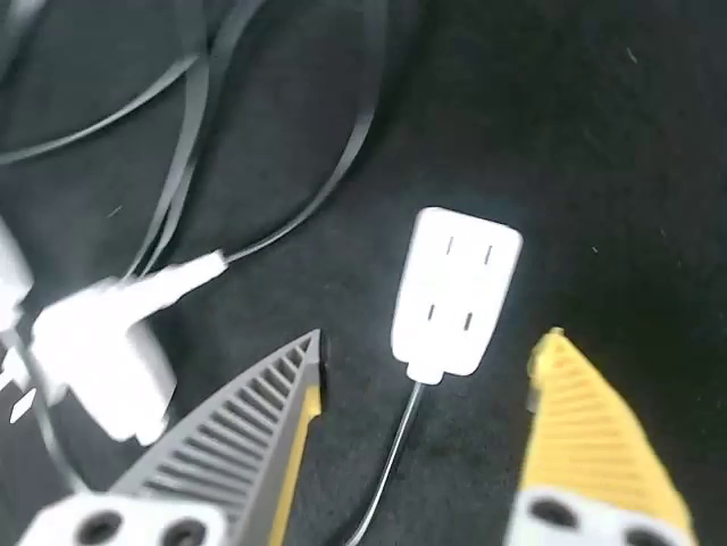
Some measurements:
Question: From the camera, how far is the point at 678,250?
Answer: 17.3 centimeters from the camera.

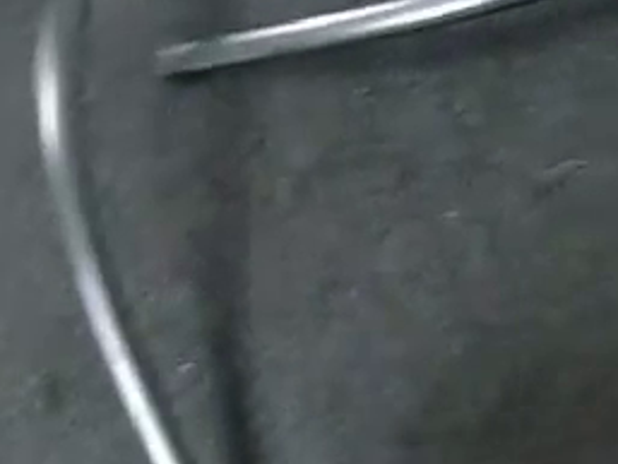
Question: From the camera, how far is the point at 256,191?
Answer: 16.6 centimeters from the camera.

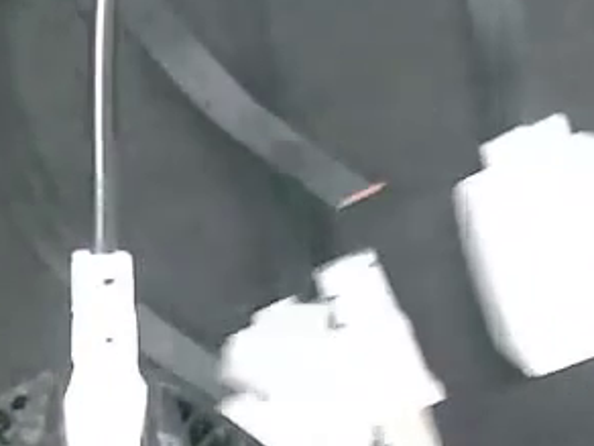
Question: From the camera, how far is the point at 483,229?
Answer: 22.8 centimeters from the camera.

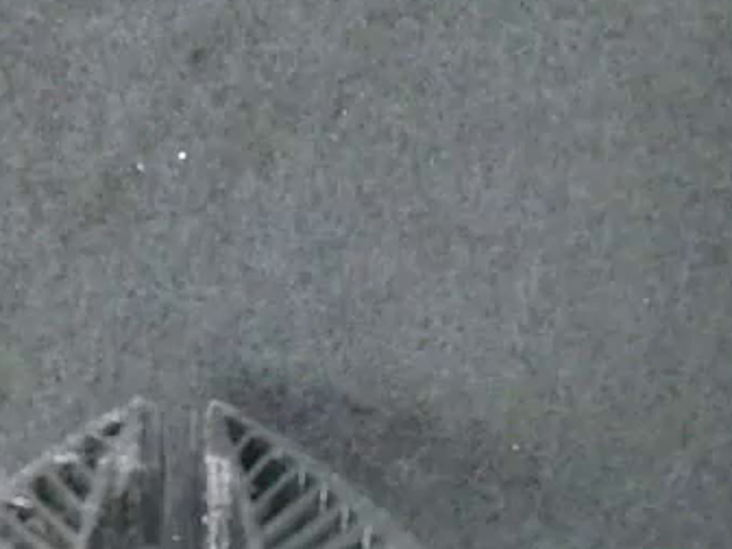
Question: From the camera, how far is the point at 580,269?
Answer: 14.2 centimeters from the camera.

